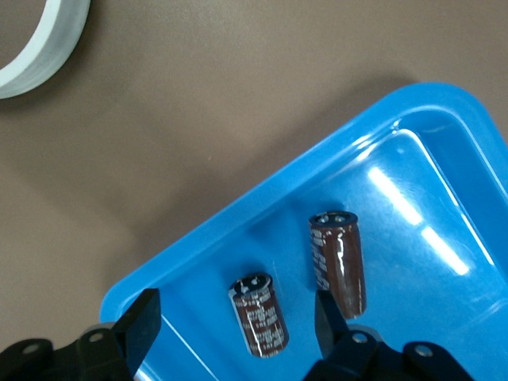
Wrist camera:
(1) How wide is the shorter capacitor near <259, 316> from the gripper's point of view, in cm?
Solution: Somewhere near 2.7 cm.
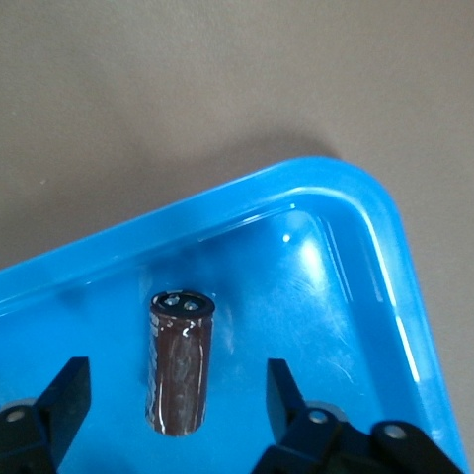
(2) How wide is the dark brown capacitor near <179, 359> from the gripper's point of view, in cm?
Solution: Somewhere near 2.7 cm.
